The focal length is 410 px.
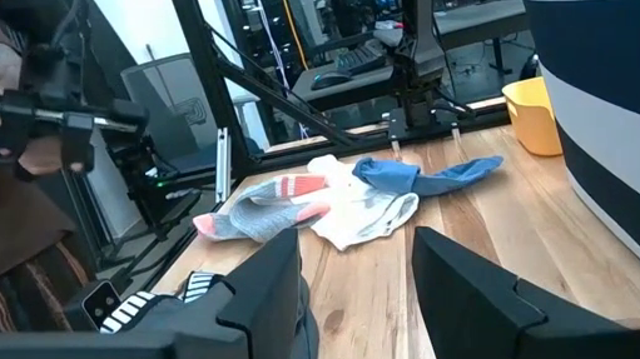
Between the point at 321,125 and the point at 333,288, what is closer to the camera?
the point at 333,288

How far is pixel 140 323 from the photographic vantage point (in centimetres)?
33.0

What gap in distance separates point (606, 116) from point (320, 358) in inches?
10.71

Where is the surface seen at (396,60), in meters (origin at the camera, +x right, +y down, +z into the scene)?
(0.127, -0.198, 0.674)

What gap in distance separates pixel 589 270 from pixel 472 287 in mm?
335

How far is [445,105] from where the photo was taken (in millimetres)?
731

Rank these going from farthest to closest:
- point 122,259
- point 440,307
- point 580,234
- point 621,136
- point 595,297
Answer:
point 122,259 → point 580,234 → point 595,297 → point 621,136 → point 440,307

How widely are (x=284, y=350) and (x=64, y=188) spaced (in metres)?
2.969

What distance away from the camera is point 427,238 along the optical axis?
97 millimetres

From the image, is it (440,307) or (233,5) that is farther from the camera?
(233,5)

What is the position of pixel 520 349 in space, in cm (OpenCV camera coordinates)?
(2.9, 2.5, 5.9)

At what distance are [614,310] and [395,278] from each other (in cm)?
17.6

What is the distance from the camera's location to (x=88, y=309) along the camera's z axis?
39.8 cm

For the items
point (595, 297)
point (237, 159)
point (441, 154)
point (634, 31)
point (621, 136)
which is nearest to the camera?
point (634, 31)

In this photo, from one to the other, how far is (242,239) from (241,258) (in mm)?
52

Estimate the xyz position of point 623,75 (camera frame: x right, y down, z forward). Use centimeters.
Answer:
(16.6, -5.7, 21.9)

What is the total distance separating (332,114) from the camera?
1.174 m

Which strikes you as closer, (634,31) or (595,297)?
(634,31)

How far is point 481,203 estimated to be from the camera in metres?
0.487

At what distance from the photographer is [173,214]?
2750 millimetres

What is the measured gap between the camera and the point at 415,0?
0.608 metres

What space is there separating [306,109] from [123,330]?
571 mm

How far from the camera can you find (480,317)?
2.74 inches
